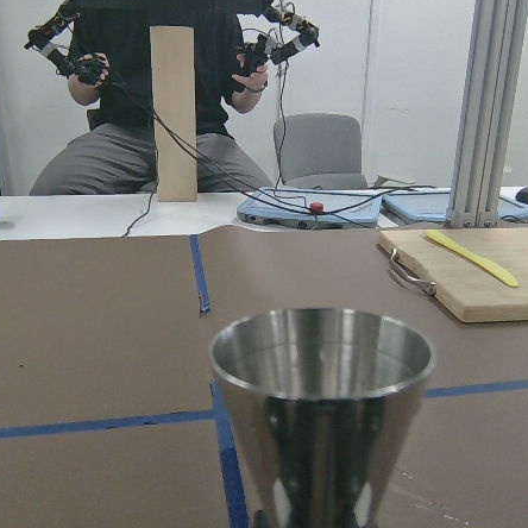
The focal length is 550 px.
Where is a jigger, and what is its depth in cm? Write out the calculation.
Pixel: (326, 445)
Opposite edges: (231, 418), (412, 418)
Span in pixels = 412 − 231 = 181 px
Real span ≈ 5.8 cm
Distance = focal length × real span ÷ span in pixels = 550 × 5.8 ÷ 181 = 17.6 cm
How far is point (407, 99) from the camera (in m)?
2.748
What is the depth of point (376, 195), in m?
1.291
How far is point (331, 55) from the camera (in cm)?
260.0
